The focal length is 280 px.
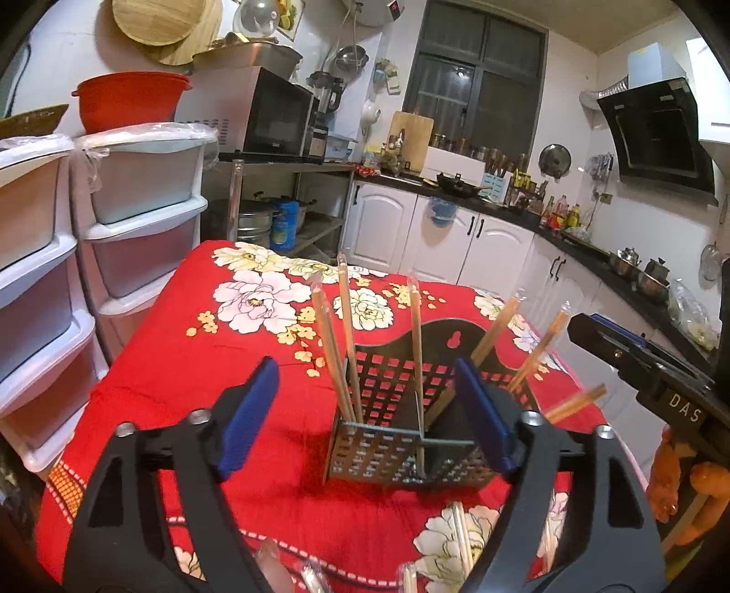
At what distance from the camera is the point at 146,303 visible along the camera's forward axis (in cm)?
46.1

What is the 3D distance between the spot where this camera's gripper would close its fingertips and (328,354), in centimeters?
2.8

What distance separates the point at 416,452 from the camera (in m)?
0.20

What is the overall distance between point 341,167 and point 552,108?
1936mm

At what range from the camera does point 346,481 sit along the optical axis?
0.731 ft

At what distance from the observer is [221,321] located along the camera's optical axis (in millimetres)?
386

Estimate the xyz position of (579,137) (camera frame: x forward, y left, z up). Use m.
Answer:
(1.590, -1.831, 1.303)

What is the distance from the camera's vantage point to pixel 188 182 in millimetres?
532

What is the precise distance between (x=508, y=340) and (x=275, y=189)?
1473 mm

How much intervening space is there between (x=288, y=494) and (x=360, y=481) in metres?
0.07

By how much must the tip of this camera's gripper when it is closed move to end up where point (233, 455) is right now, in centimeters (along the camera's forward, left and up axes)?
(-6.7, 3.7, -1.2)

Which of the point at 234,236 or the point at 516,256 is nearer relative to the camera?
the point at 234,236

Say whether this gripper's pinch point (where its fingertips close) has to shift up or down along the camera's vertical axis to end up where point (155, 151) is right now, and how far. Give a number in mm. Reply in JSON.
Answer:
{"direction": "up", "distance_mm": 290}

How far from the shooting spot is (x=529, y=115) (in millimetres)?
1733

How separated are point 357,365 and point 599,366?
1029 mm

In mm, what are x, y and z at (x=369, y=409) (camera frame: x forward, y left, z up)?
(262, -5, -117)

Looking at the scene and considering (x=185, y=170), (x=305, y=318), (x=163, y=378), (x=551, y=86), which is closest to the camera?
(x=163, y=378)

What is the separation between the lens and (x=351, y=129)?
178.0 cm

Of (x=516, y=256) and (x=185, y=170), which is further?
(x=516, y=256)

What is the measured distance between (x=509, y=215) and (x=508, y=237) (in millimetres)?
143

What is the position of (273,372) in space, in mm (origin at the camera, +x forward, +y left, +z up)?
(106, 37, -33)

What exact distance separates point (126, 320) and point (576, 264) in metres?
1.65

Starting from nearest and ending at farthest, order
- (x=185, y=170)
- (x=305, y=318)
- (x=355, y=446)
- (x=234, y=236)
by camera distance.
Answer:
(x=355, y=446)
(x=305, y=318)
(x=185, y=170)
(x=234, y=236)

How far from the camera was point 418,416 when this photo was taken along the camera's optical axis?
19.9cm

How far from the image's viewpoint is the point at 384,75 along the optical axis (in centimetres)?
171.9

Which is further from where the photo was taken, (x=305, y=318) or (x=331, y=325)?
(x=305, y=318)

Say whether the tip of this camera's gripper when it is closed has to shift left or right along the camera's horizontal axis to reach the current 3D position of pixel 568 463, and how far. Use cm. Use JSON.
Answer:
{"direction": "right", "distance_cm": 5.8}
